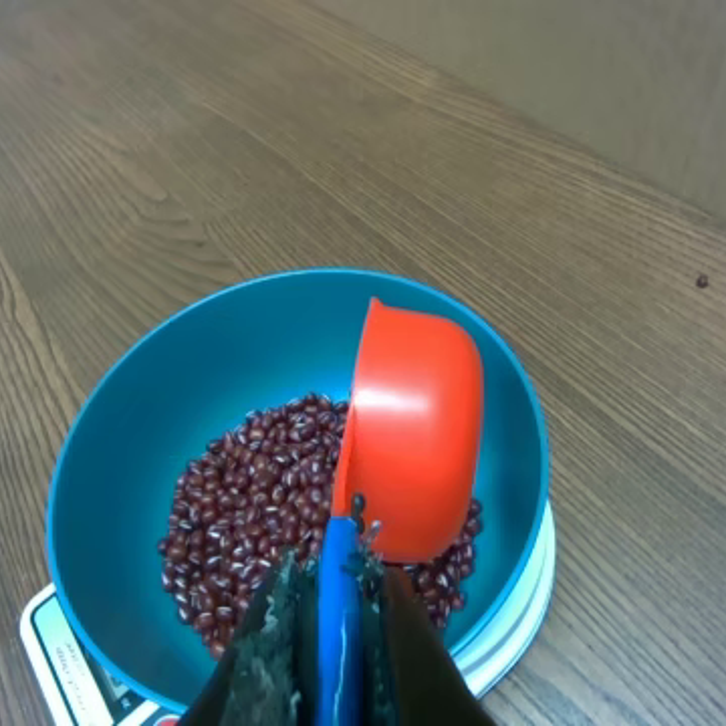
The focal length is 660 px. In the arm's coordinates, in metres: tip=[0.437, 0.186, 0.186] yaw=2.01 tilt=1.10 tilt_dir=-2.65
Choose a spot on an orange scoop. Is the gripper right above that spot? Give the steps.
Orange scoop: at (416, 422)
Spot straight below the gripper: (356, 600)
Offset right in the picture ~ 0.011 m
Offset up in the picture ~ 0.044 m
Picture right, in the arm's axes = (cos(yaw), sin(yaw)) = (cos(2.01), sin(2.01)) = (-0.425, 0.905)
Picture up, in the arm's axes = (-sin(yaw), cos(yaw)) = (-0.905, -0.425)
Move = offset right * picture right + offset up * picture up = 0.011 * (-0.425, 0.905) + 0.044 * (-0.905, -0.425) = (-0.044, -0.009) m
Target = tip + move = (0.437, 0.186) + (-0.044, -0.009) = (0.393, 0.177) m
Length of the move = sqrt((-0.044)**2 + (-0.009)**2) = 0.045 m
Lined up (within 0.02 m)? 0.045 >= 0.02, so no
